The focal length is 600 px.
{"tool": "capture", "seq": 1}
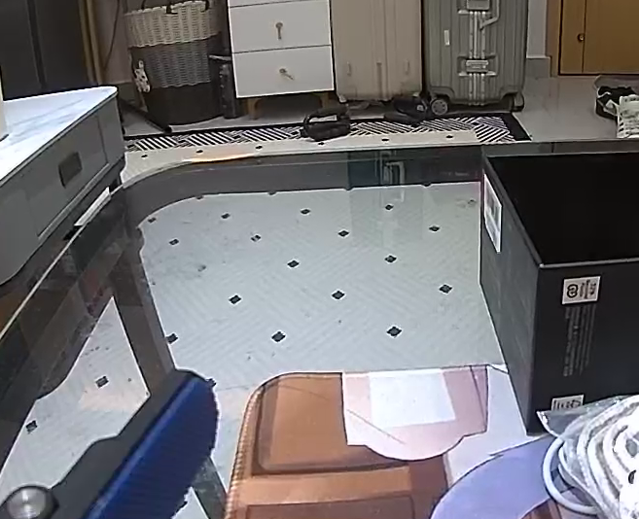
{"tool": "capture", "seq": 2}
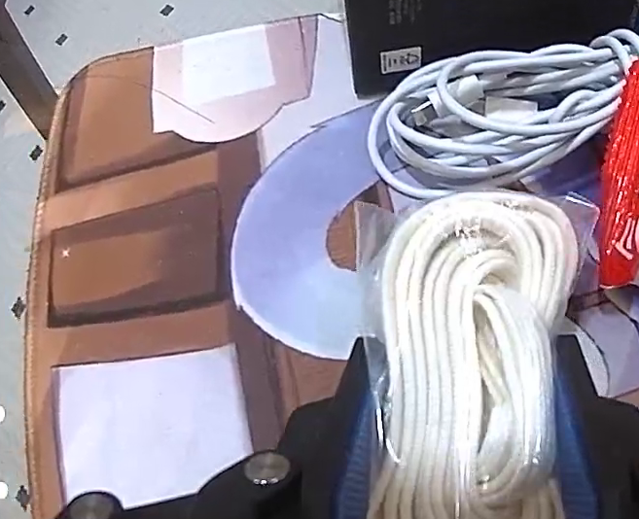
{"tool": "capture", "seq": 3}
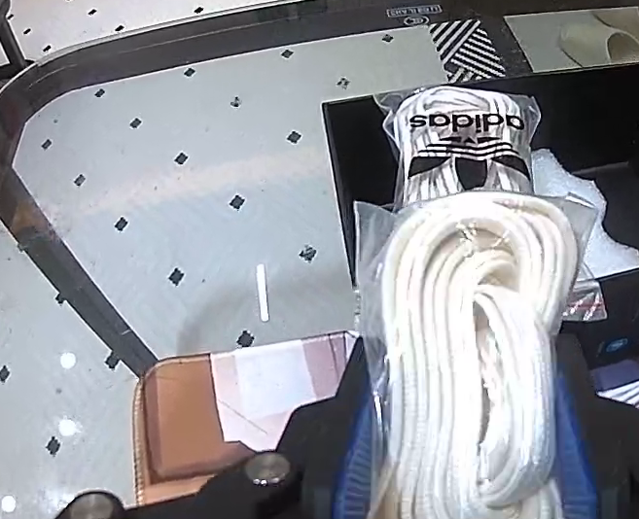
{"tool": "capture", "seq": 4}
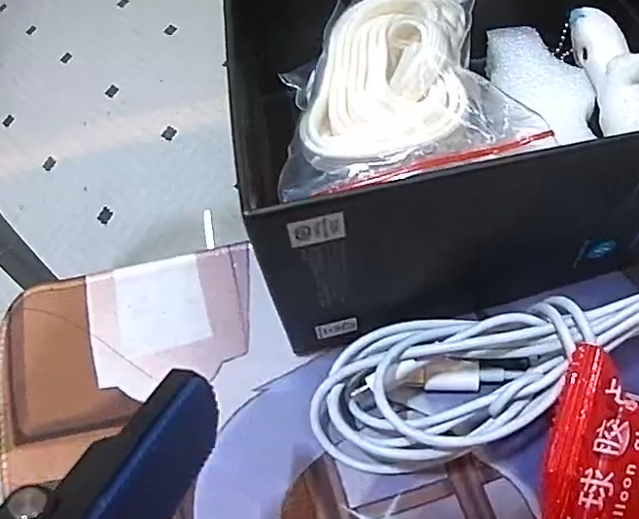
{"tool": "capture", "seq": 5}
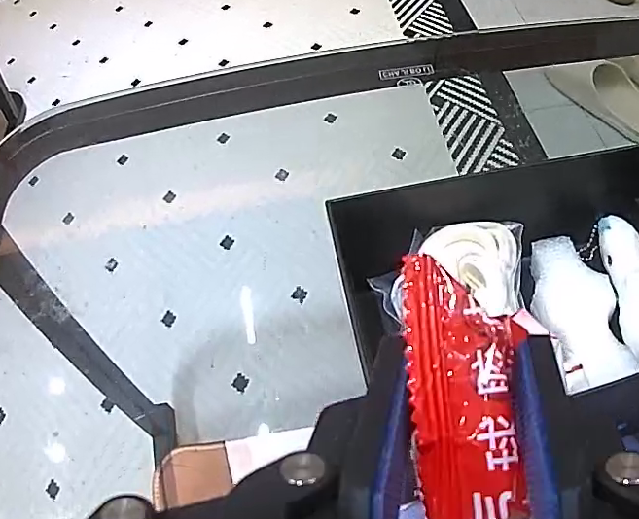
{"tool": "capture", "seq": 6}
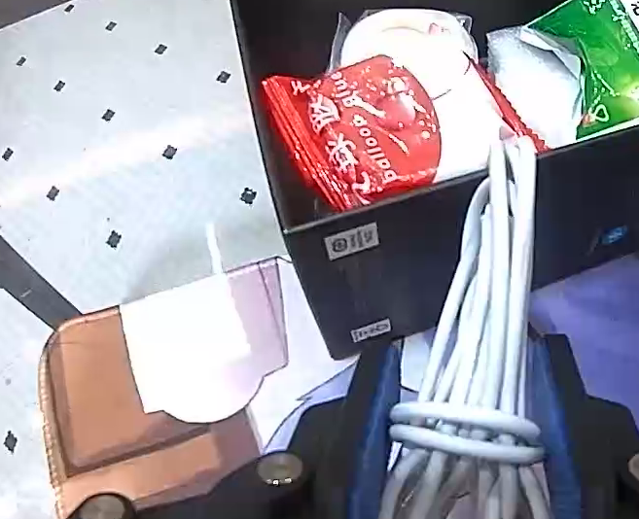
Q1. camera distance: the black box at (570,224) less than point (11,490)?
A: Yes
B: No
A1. A

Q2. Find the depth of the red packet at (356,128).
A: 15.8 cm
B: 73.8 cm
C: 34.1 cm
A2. A

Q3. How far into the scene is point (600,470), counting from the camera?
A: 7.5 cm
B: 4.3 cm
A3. A

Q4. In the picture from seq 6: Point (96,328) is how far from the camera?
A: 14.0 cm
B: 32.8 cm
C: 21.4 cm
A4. C

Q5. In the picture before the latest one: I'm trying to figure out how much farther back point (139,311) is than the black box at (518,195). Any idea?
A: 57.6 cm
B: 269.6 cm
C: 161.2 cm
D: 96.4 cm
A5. A

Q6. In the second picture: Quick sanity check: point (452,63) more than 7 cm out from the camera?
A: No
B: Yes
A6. B

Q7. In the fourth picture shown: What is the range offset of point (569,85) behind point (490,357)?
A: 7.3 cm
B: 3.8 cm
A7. B

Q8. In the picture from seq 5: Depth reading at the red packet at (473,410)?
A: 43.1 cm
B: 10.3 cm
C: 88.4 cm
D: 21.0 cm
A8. B

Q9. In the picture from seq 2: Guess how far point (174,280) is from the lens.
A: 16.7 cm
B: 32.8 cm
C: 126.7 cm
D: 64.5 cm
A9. A

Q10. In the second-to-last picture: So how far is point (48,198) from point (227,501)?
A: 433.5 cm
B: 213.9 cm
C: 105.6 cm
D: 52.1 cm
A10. C

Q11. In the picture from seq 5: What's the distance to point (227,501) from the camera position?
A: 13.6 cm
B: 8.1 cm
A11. B

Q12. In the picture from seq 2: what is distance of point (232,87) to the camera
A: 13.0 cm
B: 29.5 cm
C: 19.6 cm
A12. C

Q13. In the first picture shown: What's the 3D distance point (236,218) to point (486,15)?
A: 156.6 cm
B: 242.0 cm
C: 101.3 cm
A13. A

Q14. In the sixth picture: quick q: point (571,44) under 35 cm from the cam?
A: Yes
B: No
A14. A

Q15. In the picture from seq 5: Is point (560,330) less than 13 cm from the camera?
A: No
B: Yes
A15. A

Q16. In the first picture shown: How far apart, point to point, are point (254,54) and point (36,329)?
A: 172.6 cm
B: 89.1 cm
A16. A

